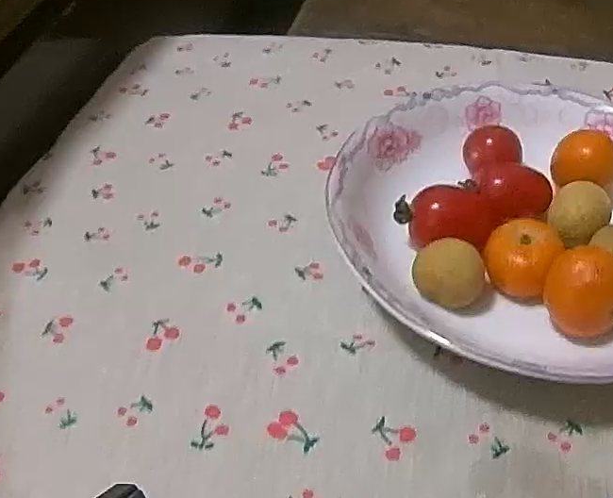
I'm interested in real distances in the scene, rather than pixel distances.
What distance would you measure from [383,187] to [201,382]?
0.395 feet

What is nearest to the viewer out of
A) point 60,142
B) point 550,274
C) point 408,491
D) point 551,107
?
point 408,491

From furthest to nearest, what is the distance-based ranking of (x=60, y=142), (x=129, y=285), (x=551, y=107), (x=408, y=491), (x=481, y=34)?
(x=481, y=34), (x=60, y=142), (x=551, y=107), (x=129, y=285), (x=408, y=491)

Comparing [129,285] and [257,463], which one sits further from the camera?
[129,285]

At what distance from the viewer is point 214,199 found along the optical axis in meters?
0.340

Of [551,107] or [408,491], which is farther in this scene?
[551,107]

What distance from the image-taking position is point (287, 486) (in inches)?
9.13

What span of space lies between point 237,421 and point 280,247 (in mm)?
90

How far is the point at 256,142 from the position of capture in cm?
37.2

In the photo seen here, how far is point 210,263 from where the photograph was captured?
30.7 centimetres

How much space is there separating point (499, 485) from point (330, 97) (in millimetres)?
248

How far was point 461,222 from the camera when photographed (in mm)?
278

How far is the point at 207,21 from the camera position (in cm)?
61.6

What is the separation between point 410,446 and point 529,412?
0.047 m

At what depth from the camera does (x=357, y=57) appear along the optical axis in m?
0.430

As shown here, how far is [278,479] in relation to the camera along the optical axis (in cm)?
23.4

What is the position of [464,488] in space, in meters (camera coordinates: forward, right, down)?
(0.227, 0.053, 0.081)

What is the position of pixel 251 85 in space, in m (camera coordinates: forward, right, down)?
(0.416, -0.034, -0.098)

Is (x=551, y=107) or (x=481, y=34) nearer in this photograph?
(x=551, y=107)

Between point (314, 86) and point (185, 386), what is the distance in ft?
0.707

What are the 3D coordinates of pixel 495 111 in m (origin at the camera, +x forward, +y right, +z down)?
(0.345, 0.094, -0.071)

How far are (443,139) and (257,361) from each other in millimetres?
148

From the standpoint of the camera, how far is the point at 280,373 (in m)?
0.264
